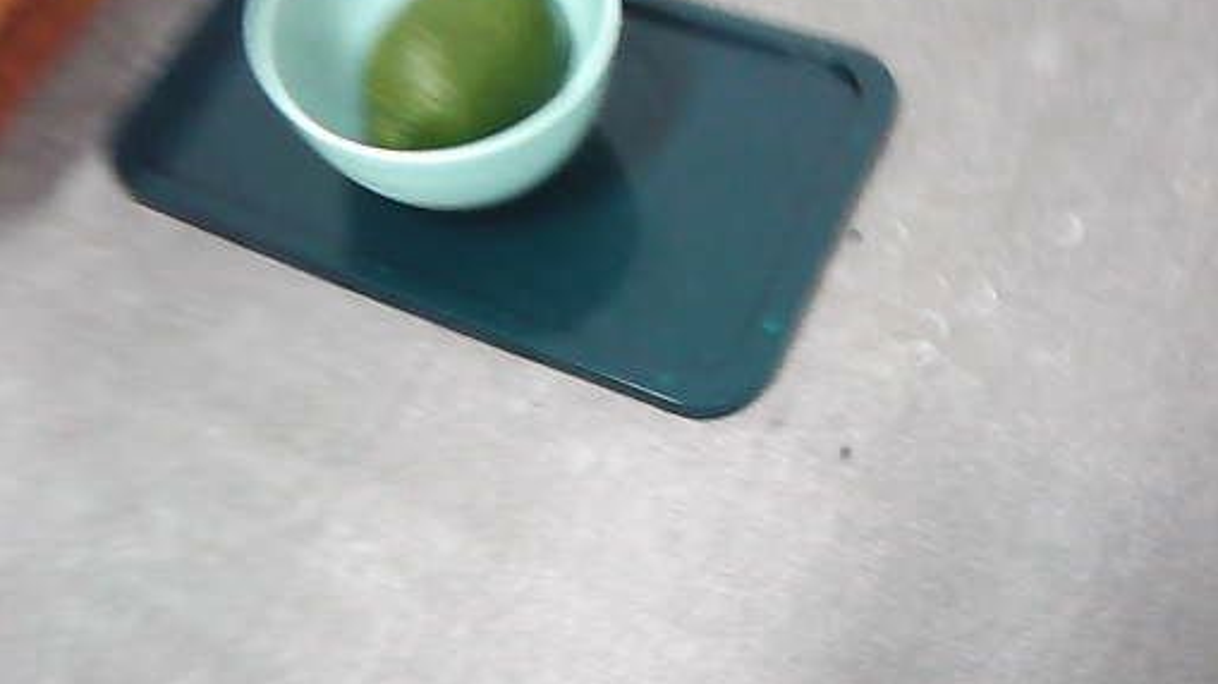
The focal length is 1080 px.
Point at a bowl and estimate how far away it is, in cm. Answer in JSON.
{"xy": [324, 92], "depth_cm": 36.9}
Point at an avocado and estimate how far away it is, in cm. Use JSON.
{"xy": [463, 53], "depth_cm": 35.1}
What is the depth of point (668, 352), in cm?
36.7
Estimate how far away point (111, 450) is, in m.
0.37
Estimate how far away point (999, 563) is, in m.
0.34
